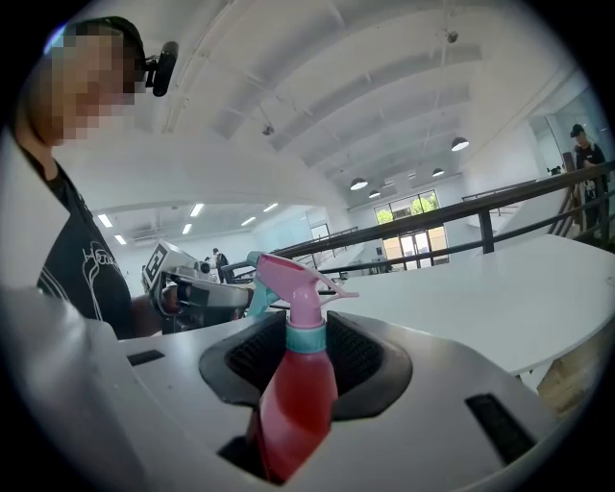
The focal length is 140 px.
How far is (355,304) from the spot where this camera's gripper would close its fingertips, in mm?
540

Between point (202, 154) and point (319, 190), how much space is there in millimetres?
4021

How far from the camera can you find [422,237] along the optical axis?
5.869 metres

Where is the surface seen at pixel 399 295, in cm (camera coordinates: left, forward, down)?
(-37.2, 51.7, 20.7)

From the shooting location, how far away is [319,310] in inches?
3.94

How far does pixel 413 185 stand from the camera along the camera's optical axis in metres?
5.548

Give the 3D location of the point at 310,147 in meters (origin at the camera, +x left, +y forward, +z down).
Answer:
(-0.091, 4.054, -3.053)

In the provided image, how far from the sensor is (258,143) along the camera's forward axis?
3.176 meters

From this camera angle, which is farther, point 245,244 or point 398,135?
point 245,244

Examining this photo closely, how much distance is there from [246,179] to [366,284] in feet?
10.873

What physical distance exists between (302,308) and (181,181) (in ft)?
10.055

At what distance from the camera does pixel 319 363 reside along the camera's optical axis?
0.085 metres

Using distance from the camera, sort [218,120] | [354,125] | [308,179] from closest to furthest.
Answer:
[218,120] → [354,125] → [308,179]

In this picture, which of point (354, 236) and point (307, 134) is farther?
point (307, 134)

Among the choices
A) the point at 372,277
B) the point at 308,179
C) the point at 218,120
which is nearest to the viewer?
the point at 372,277

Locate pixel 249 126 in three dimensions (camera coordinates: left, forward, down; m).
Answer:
(1.255, 2.476, -2.541)

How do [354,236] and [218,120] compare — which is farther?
[218,120]

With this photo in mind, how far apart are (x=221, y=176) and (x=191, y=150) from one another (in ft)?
2.555

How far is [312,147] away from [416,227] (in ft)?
14.785

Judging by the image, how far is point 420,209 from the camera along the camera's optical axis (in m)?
5.560

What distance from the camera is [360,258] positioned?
7.050 m

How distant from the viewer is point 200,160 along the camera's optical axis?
214.9 cm

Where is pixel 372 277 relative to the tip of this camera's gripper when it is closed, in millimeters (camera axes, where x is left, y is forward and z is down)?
(-377, 678, 134)

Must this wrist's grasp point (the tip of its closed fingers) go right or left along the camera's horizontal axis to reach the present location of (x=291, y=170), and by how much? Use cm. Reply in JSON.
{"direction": "left", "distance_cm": 49.5}

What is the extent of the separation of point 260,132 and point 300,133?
0.972m

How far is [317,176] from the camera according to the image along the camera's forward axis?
527.3cm

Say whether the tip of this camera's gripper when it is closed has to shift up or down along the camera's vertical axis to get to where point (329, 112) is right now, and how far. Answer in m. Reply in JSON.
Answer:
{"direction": "up", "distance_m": 3.065}
